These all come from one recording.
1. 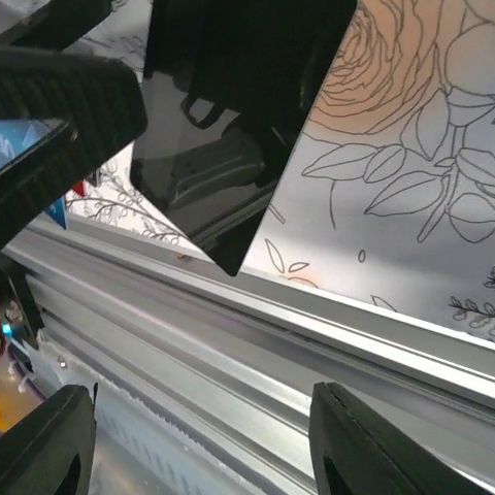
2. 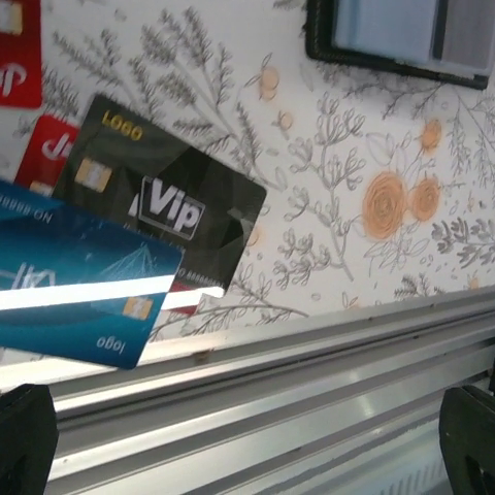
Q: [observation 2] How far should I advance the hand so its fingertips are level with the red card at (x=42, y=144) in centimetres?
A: 7.5 centimeters
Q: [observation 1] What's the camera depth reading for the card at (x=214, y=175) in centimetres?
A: 12.7 centimeters
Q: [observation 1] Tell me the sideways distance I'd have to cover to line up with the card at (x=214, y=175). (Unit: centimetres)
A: Right: 0.1 centimeters
